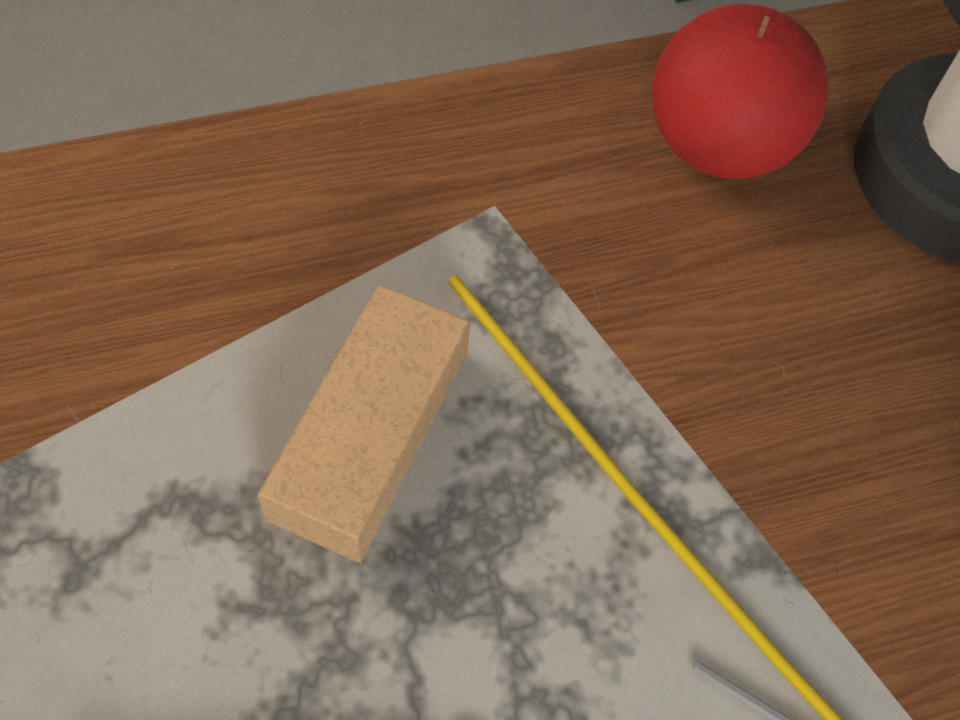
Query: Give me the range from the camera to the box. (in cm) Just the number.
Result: 45.7
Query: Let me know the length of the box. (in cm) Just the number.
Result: 10.8
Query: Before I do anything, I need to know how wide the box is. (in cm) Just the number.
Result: 4.8
